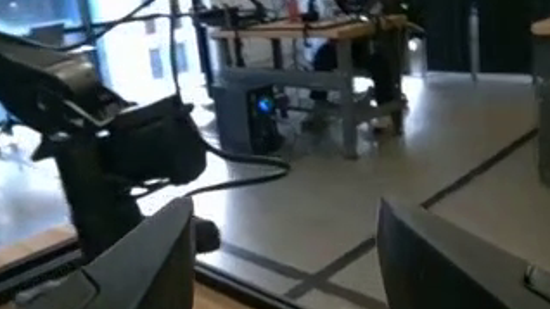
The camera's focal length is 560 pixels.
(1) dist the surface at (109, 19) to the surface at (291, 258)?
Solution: 325.4 centimetres
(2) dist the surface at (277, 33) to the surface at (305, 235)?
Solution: 143.5 centimetres
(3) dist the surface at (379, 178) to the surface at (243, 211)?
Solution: 83.0 centimetres
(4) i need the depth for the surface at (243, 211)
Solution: 303.1 centimetres
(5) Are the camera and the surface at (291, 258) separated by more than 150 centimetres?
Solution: yes
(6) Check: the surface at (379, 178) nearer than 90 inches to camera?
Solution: no
